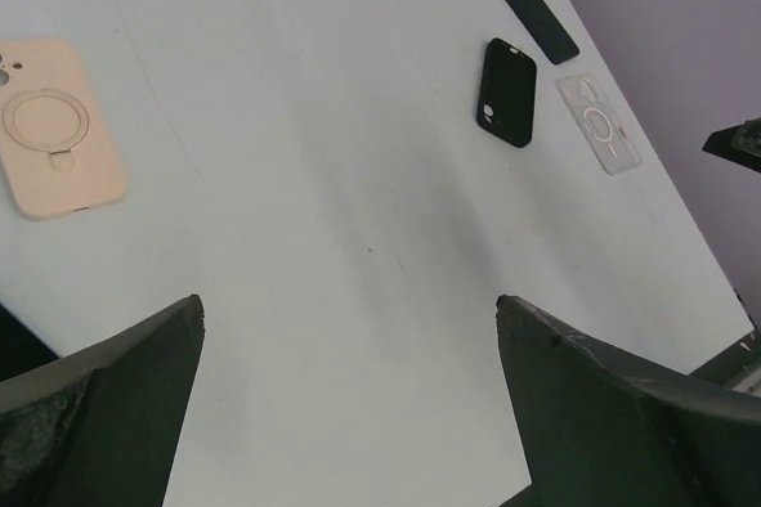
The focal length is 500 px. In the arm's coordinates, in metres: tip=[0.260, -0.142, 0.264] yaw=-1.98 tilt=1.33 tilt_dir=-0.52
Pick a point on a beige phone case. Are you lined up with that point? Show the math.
Beige phone case: pixel (49, 131)
Where the gripper would land if lowered vertically: (211, 409)
Gap right in the image ≈ -0.144 m
Gap up in the image ≈ 0.194 m
Image right, in the arm's axes = (cos(yaw), sin(yaw)) = (cos(-1.98), sin(-1.98)) = (-0.398, -0.917)
Image up, in the arm's axes = (-sin(yaw), cos(yaw)) = (0.917, -0.398)
Move = gap right · image right + gap up · image up = -0.144 · (-0.398, -0.917) + 0.194 · (0.917, -0.398) = (0.235, 0.055) m
Target = tip + move = (0.260, -0.142) + (0.235, 0.055) = (0.495, -0.087) m
Distance to move = √(0.235² + 0.055²) = 0.241 m
Lined up (within 0.02 m)? 0.241 ≥ 0.02, so no
